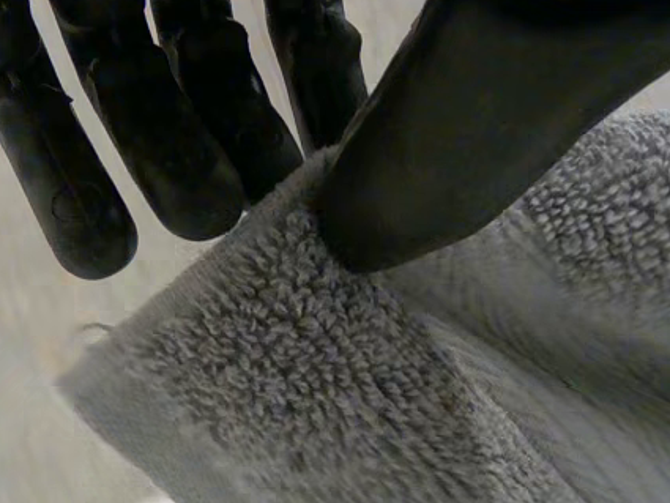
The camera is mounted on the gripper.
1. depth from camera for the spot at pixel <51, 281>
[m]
0.537m
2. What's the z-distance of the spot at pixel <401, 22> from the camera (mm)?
702mm
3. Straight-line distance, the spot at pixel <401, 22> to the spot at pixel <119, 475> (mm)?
556mm
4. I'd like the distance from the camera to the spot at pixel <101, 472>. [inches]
21.3in
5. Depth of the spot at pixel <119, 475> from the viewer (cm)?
54.6cm
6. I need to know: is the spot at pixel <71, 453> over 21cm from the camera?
yes
